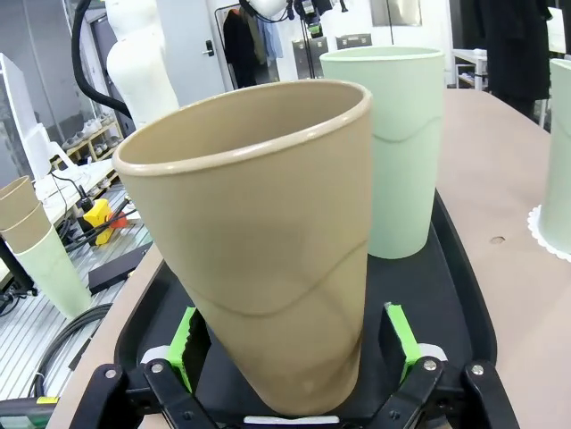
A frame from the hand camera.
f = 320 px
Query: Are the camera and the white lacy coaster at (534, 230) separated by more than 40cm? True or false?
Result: false
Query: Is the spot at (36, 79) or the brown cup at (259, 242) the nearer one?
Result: It looks like the brown cup at (259, 242) is nearer.
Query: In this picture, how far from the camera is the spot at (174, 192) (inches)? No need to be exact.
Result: About 3in.
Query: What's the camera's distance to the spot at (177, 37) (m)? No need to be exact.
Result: Around 3.62m.
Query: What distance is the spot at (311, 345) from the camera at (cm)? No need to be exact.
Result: 12cm.
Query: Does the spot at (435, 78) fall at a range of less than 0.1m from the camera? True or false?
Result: false
